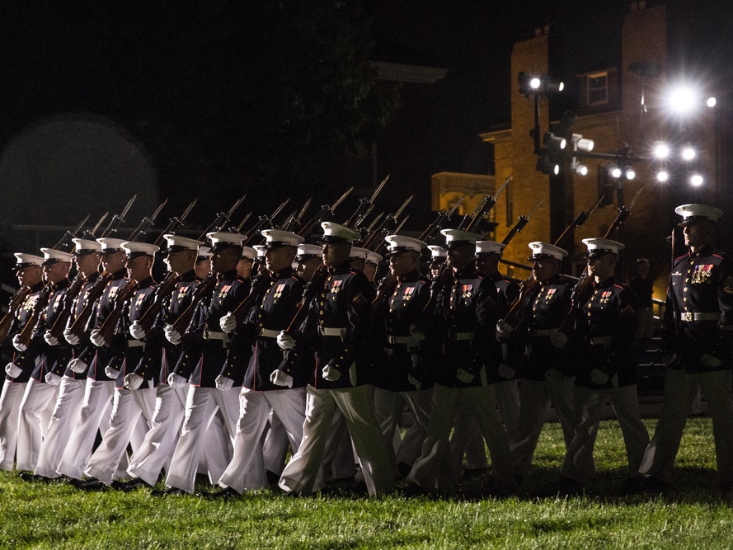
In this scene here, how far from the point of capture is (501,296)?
2198cm

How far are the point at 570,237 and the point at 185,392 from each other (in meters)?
46.5

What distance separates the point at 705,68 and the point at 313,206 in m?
29.9

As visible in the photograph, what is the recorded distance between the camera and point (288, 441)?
21188mm

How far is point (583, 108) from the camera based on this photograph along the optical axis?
2898 inches

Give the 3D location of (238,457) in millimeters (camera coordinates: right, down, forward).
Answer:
(-1080, 1540, 18782)

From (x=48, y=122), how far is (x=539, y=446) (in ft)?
48.3

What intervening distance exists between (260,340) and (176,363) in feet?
4.64

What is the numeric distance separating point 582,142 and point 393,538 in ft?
88.0

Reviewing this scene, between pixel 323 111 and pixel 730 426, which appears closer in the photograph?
pixel 730 426

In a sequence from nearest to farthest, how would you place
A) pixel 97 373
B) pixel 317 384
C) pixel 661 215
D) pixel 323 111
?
pixel 317 384 < pixel 97 373 < pixel 323 111 < pixel 661 215

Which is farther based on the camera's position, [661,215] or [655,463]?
[661,215]

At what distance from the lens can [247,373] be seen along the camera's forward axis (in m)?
19.2

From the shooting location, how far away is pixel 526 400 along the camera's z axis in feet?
68.4

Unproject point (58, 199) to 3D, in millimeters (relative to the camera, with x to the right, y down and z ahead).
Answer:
(-5569, -1370, 40130)

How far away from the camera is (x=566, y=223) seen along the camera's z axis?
72306mm

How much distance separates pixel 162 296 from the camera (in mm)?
21330

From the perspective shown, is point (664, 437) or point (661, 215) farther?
point (661, 215)

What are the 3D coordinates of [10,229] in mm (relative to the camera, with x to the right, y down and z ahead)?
(-6267, -798, 39100)

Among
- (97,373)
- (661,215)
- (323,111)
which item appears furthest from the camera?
(661,215)

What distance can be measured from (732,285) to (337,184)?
37.6m

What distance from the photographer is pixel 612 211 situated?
69.1m

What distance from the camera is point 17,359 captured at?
957 inches
